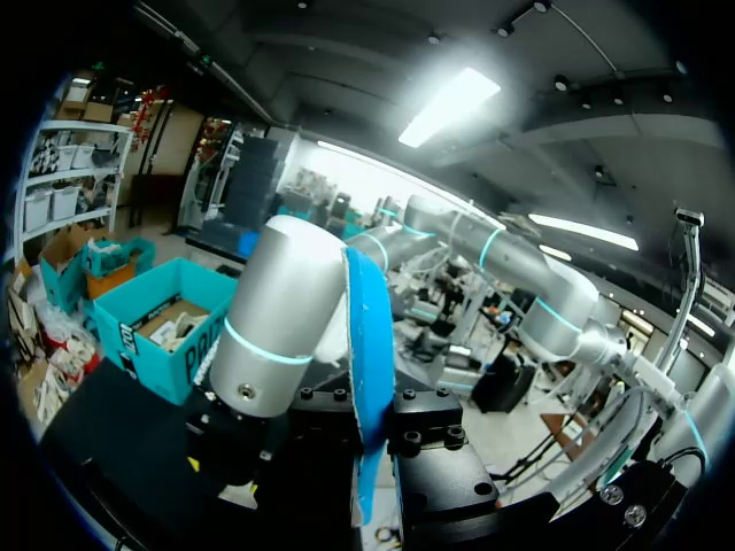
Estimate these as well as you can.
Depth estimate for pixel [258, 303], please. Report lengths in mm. It's about 177 mm away.
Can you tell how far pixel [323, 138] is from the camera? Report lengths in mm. Approximately 4021 mm.
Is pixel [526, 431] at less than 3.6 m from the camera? yes
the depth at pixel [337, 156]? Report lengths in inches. 168.5 in or so.
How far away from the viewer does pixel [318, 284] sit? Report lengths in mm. The camera is 189 mm from pixel [318, 284].
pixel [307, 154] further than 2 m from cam yes
